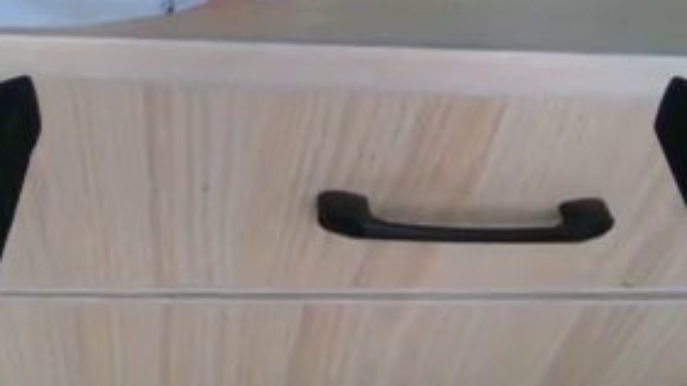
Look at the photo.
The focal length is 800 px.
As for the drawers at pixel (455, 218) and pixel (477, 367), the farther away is pixel (477, 367).
